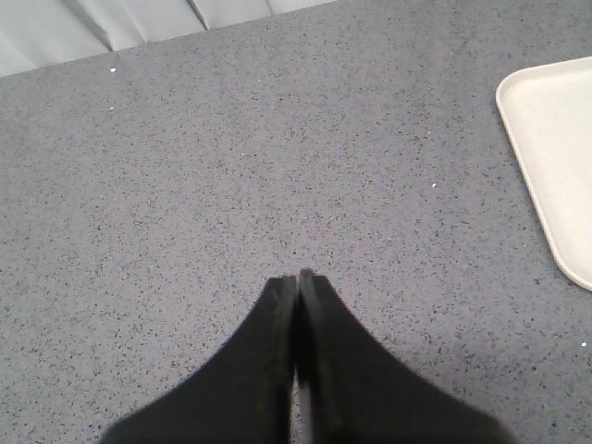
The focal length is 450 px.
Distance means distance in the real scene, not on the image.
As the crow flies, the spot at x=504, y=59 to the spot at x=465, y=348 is 29 cm.
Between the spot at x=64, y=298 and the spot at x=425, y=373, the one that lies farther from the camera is the spot at x=64, y=298.
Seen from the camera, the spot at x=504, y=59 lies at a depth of 45 cm.
